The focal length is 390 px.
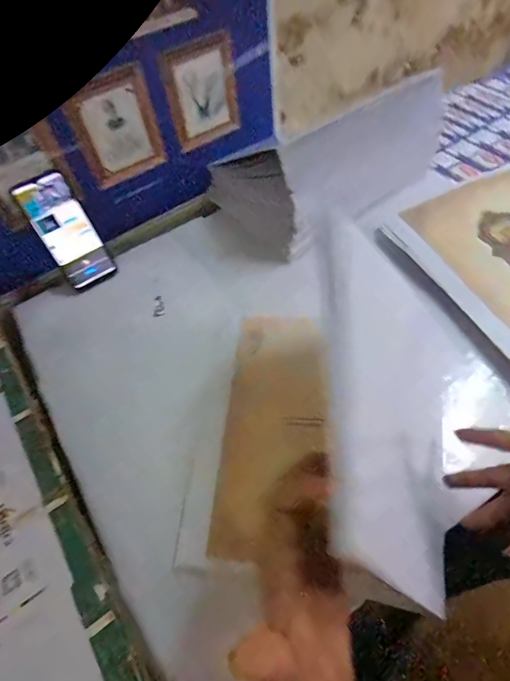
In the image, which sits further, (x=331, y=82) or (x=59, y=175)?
(x=331, y=82)

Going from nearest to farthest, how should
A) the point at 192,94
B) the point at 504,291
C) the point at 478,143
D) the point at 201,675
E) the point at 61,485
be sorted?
the point at 201,675 → the point at 61,485 → the point at 504,291 → the point at 192,94 → the point at 478,143

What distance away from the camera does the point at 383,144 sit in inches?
27.11

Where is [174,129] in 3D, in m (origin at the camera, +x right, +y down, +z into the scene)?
(-0.129, -0.339, 0.630)

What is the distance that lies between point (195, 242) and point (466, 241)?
0.42 meters

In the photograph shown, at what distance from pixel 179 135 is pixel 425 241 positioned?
16.67 inches

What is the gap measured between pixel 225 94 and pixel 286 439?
1.814 ft

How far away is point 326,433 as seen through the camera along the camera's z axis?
463 millimetres

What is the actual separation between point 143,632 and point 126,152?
2.022 feet

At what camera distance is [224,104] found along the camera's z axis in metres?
0.65

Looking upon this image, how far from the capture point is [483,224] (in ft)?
1.91

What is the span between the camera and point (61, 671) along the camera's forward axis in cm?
31.8

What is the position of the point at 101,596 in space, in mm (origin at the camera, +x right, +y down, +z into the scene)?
(-136, 225, 347)

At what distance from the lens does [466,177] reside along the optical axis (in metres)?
0.71

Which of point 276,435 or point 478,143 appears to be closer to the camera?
point 276,435

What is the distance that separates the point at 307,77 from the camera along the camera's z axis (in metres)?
0.73

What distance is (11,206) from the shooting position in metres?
0.55

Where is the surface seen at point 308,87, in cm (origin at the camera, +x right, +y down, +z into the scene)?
(10.0, -47.3, 73.6)

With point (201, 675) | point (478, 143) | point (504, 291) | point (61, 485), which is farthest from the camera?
point (478, 143)

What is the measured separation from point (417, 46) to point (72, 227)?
86.0cm

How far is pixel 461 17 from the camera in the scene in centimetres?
87.3

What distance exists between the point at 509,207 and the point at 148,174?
0.57 m

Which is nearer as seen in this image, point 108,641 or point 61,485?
point 108,641
